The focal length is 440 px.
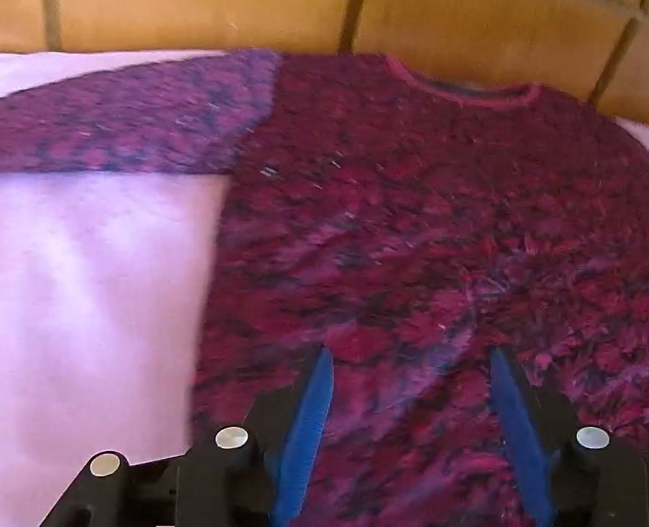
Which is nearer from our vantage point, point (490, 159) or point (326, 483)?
point (326, 483)

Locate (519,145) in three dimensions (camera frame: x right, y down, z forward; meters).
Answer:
(0.152, -0.094, 0.311)

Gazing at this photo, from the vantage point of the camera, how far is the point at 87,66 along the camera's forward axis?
1.268ft

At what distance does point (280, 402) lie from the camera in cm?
9.2

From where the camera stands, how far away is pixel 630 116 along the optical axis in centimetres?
56.3

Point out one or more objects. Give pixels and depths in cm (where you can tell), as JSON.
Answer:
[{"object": "dark red sweater", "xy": [485, 285], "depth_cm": 21.2}, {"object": "pink bedcover", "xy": [23, 328]}]

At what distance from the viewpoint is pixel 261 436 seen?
8.2cm

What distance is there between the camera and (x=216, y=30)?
1.526ft

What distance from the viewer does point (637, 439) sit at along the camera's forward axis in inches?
6.20

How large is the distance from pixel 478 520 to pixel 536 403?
91mm

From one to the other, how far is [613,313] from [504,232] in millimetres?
80

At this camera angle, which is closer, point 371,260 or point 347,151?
point 371,260

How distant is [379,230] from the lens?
0.752ft

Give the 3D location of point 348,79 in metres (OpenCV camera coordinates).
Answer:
(0.016, -0.159, 0.355)

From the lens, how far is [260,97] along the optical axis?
30.9cm

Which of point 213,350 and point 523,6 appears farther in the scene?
point 523,6

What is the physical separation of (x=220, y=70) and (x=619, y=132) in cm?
40.1

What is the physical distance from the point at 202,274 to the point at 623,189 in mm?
318
